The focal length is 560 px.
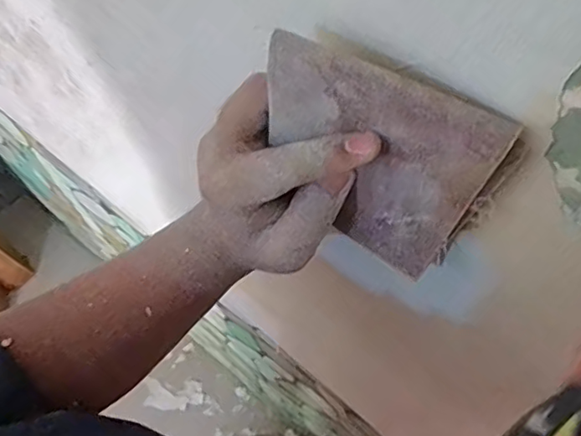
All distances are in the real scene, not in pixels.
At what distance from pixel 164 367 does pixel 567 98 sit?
180.4cm

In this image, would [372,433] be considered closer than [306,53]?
No

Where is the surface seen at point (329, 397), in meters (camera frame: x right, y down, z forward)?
(0.064, 0.294, 0.918)

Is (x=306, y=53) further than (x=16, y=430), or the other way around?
(x=16, y=430)

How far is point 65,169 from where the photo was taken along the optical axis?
1005mm

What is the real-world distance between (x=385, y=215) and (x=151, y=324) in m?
0.183

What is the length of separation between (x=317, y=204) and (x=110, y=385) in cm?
23.4

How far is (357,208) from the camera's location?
28.6 centimetres

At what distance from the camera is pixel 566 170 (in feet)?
0.676

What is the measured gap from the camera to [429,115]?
208 mm

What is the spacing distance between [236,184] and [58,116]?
59.0 centimetres

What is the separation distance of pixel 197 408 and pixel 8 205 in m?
0.998

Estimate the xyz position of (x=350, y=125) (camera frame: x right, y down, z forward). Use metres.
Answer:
(0.026, -0.040, 0.240)

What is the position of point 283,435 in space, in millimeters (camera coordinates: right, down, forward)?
(-19, 568, 1461)

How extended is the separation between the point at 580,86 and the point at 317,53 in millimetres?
92

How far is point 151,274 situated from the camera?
0.361m

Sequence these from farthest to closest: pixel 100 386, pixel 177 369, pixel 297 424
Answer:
1. pixel 177 369
2. pixel 297 424
3. pixel 100 386

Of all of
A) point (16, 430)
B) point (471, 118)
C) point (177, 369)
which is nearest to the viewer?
point (471, 118)

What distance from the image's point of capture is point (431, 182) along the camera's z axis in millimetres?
241

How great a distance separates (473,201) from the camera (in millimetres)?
239

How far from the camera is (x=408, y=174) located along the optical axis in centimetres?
24.7

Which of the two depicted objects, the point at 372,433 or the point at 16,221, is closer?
the point at 372,433

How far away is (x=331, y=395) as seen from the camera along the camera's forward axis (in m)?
0.916
